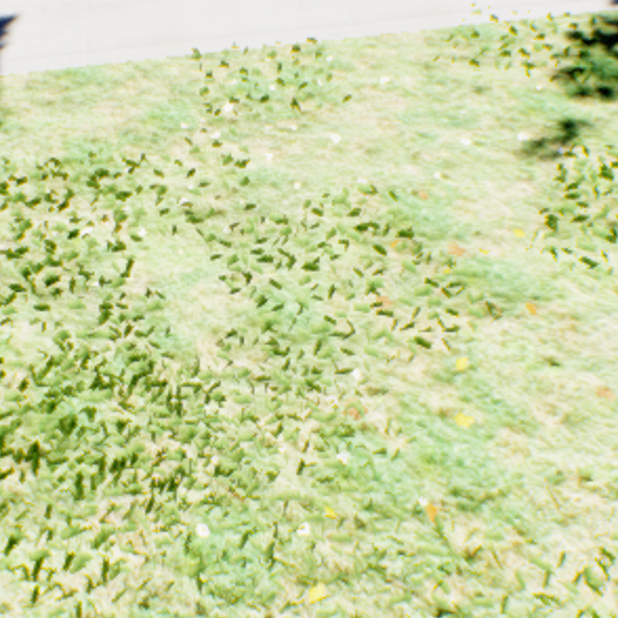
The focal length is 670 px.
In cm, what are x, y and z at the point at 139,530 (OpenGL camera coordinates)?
(-89, -114, -342)

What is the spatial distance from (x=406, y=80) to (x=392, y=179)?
1.52 metres

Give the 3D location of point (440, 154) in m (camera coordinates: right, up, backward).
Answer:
(1.03, 1.28, -5.69)

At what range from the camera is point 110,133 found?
5741 millimetres

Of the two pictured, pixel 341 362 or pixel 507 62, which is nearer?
pixel 341 362

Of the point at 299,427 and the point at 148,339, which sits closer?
the point at 299,427

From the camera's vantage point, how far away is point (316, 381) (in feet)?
13.5

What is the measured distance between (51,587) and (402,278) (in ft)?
9.50

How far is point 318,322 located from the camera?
14.5ft

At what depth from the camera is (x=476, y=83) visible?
6.45 m

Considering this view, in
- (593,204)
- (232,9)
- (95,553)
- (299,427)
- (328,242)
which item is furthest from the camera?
(232,9)

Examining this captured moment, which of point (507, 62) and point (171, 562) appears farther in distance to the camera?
point (507, 62)

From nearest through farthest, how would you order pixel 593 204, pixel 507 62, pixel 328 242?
pixel 328 242
pixel 593 204
pixel 507 62

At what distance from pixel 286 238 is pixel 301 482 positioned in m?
1.88

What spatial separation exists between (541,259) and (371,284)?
1239mm

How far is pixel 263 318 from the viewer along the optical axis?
4.37 metres

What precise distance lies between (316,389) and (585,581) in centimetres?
161

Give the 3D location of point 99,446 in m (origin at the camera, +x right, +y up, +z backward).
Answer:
(-1.21, -0.78, -3.72)

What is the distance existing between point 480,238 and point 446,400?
1465mm

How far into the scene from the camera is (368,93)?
628 centimetres

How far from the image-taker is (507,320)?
4.52m

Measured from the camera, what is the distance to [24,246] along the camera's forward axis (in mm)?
4749

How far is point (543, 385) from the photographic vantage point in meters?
4.20
